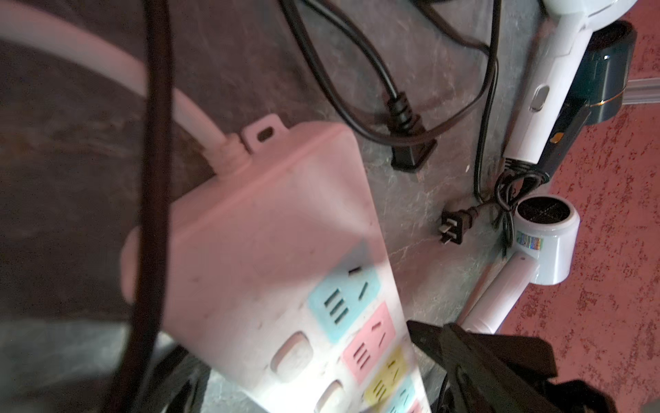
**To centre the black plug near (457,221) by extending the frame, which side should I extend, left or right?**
right

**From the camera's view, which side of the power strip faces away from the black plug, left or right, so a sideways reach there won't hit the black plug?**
left

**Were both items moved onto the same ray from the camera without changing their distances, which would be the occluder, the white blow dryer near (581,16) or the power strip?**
the power strip

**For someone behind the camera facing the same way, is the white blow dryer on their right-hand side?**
yes

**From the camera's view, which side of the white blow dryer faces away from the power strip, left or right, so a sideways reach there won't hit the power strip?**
right

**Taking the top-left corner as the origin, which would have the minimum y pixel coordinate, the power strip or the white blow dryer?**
the white blow dryer

